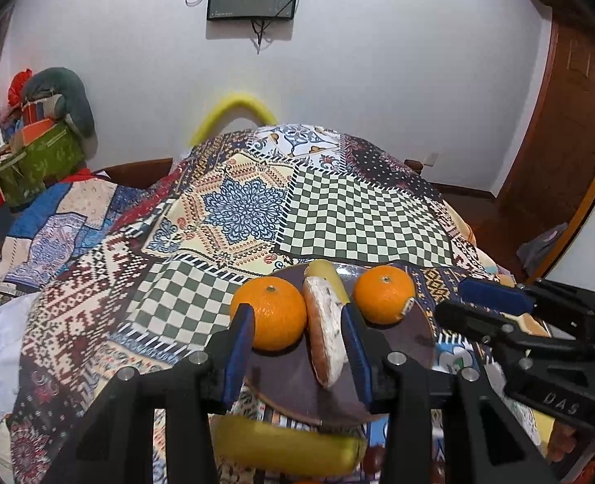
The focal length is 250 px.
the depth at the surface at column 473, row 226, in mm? 1477 mm.
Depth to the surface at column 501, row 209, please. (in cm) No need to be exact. 163 cm.
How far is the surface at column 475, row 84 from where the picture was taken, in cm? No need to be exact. 109 cm.
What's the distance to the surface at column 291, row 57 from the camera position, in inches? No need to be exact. 39 in.
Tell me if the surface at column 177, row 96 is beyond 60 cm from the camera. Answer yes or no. Yes.
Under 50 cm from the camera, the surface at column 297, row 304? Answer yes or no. Yes.
